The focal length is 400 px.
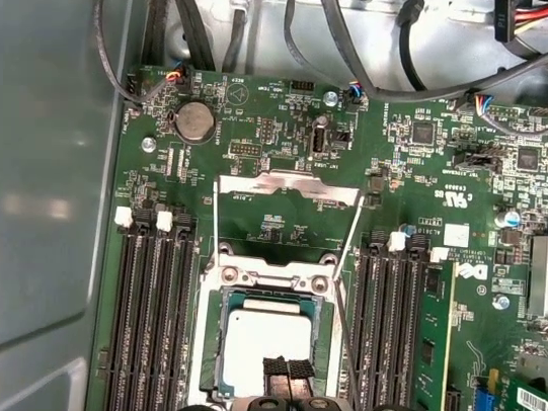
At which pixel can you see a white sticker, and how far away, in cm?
[457, 235], 21.5 cm

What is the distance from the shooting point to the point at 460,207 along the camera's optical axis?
0.217 m

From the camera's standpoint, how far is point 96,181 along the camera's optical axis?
0.653ft

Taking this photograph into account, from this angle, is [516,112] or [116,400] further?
[516,112]

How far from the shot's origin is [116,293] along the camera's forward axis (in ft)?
0.664

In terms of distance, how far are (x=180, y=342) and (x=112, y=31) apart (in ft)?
0.529

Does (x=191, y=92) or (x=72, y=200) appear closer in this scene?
(x=72, y=200)

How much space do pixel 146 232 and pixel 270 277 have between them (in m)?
0.067

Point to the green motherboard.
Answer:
[272,220]

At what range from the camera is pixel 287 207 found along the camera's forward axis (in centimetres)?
21.4

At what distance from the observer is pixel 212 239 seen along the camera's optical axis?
0.211 metres

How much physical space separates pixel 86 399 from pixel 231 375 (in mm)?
79

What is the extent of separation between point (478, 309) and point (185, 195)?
167 mm

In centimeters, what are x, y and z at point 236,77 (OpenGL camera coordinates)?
(-2.1, 7.0, -22.0)

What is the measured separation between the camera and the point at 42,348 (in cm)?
15.8

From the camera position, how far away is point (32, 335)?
151 mm

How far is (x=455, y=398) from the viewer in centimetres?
19.8

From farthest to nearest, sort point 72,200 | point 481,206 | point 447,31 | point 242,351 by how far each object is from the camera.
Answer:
point 447,31
point 481,206
point 242,351
point 72,200

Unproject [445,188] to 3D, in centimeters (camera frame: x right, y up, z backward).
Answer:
(9.2, 0.9, -21.8)
